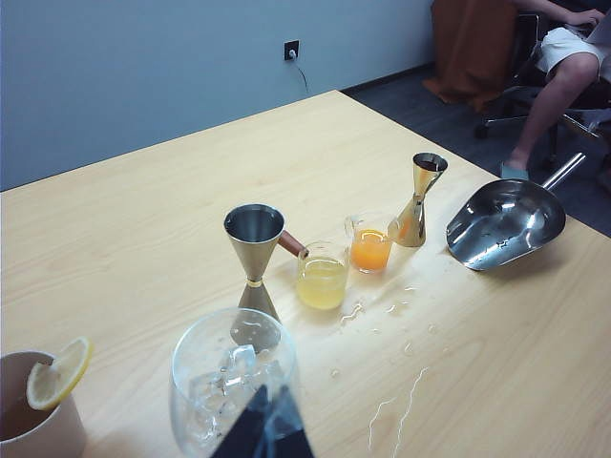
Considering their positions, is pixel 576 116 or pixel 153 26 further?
pixel 576 116

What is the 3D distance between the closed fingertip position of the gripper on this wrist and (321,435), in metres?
0.34

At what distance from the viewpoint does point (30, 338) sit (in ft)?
1.48

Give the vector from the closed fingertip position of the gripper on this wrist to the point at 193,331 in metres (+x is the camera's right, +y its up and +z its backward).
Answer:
(-0.057, -0.018, -0.143)

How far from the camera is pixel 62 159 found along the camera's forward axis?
1745mm

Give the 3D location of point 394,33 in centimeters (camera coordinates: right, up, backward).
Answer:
(51.1, 123.9, -274.4)

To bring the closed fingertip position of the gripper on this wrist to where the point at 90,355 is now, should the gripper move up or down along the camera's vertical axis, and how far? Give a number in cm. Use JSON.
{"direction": "down", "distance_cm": 5.7}

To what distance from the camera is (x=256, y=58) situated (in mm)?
2120

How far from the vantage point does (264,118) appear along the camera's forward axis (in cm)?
84.8

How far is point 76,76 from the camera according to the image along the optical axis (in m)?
1.61

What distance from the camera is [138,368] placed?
1.433ft

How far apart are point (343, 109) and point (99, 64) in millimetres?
1197

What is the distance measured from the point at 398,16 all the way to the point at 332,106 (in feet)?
6.95

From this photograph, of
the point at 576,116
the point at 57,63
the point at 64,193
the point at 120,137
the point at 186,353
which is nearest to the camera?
the point at 186,353

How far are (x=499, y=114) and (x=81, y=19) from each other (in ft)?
7.83

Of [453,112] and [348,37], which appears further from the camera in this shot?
[453,112]

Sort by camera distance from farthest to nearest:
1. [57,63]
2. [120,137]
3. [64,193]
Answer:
[120,137] → [57,63] → [64,193]

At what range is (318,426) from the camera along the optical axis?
408 millimetres

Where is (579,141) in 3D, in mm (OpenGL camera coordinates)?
(1545, 514, -2527)

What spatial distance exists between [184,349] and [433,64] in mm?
3464

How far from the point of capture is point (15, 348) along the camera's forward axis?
0.44m

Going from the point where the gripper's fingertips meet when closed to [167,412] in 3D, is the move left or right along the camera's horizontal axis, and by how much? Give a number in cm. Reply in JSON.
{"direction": "left", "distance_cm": 12.7}

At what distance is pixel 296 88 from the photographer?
2.41 m

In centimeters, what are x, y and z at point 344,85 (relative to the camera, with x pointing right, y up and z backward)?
(18.8, 89.4, -267.6)

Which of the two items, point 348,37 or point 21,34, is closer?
point 21,34

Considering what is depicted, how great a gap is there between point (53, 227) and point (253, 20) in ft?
5.63

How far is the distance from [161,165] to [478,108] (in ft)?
8.57
